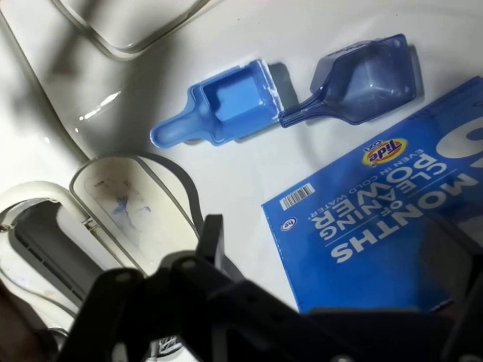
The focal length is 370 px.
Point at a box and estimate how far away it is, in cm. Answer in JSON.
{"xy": [468, 164], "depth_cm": 29.4}
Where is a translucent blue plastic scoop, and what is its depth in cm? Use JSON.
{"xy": [363, 84], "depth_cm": 40.5}
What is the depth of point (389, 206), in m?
0.30
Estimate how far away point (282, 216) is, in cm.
39.0
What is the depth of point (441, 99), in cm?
41.3
